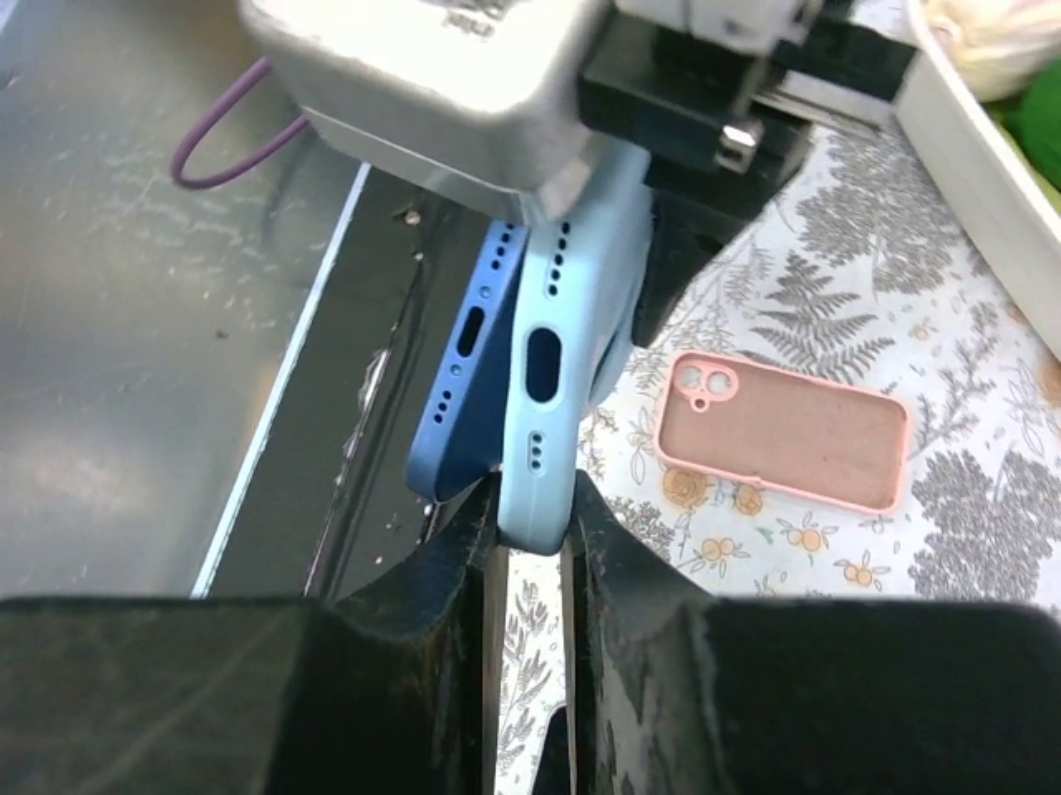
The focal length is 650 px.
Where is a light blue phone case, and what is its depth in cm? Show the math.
Pixel: (584, 264)
Opposite edges: (531, 550), (604, 158)
Span in the image = sqrt((604 - 531)^2 + (550 - 158)^2) = 399 px
Physical span ≈ 6.7 cm
Depth = focal length * physical span / span in the image = 650 * 6.7 / 399 = 10.9 cm
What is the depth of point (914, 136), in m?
0.438
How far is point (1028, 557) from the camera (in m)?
0.384
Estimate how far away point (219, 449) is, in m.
0.424
